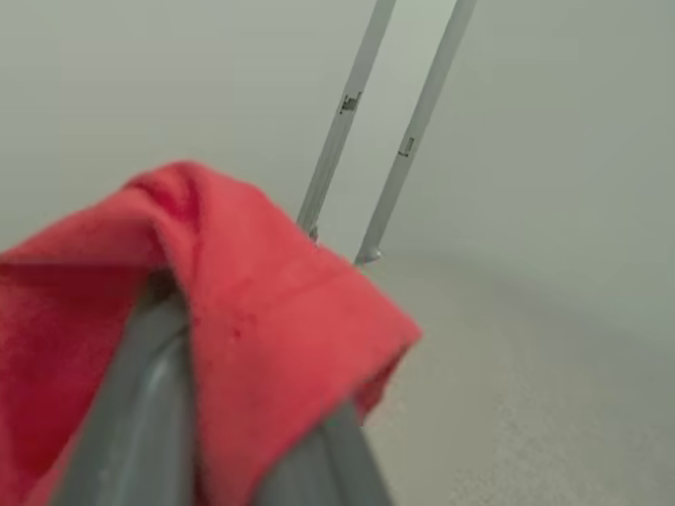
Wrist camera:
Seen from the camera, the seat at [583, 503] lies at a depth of 60.8 cm.
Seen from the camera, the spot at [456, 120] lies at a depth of 107.8 cm.
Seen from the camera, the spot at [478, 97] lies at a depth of 104.9 cm.
